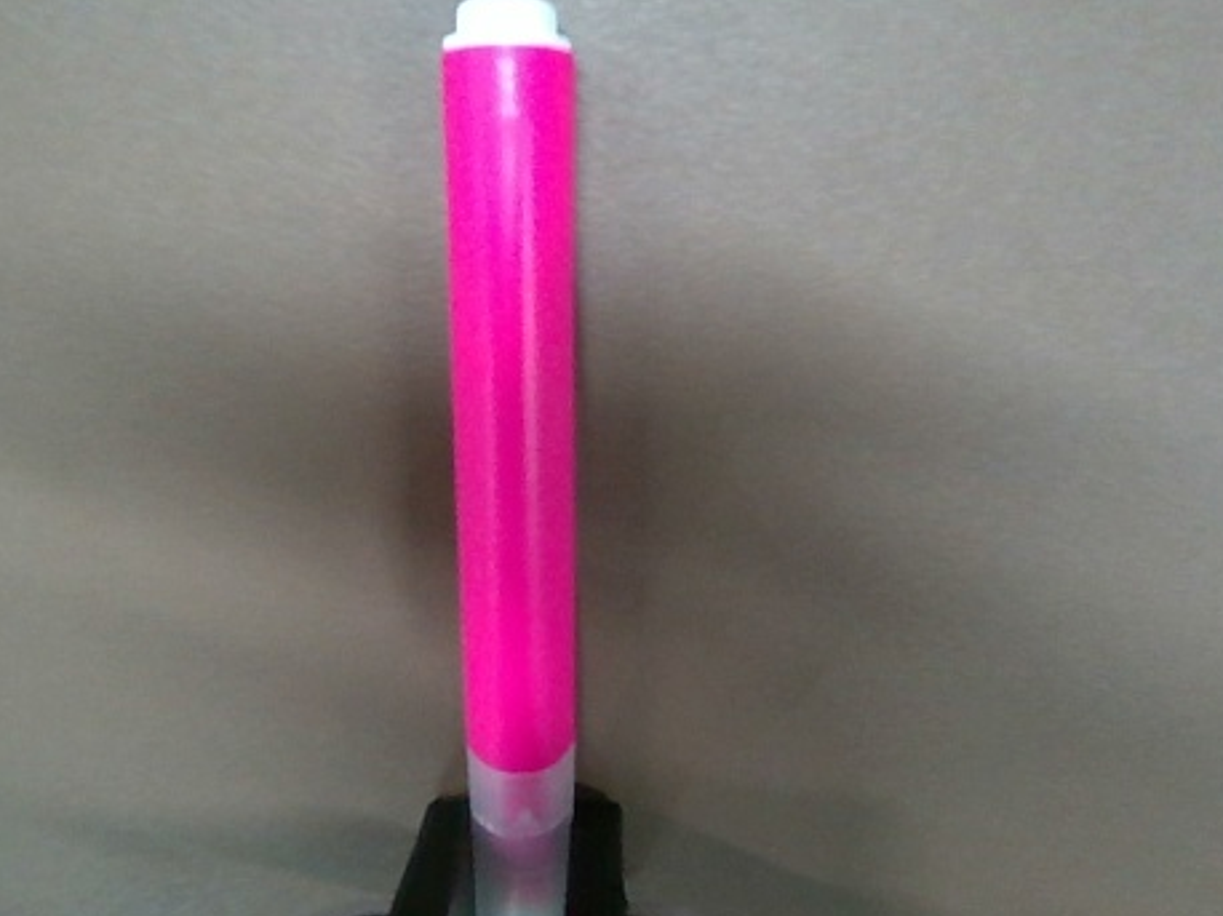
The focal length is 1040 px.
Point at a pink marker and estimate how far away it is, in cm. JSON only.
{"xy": [508, 54], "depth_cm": 11.1}
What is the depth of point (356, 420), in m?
0.137
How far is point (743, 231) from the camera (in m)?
0.129
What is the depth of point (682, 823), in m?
0.156
